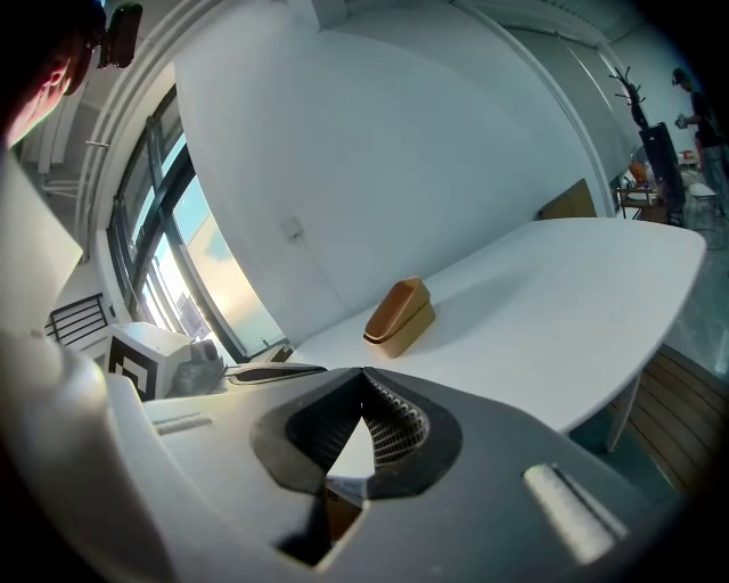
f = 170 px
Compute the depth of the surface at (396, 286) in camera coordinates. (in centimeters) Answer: It's roughly 44.5 cm from the lens.
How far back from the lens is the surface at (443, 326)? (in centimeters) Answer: 32.5 cm or so.
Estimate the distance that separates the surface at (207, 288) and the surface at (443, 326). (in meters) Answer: Just about 1.875 m.
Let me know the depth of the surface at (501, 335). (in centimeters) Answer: Approximately 21.0 cm.
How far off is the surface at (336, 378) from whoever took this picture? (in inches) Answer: The depth is 3.4 in.
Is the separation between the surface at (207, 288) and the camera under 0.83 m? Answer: No.
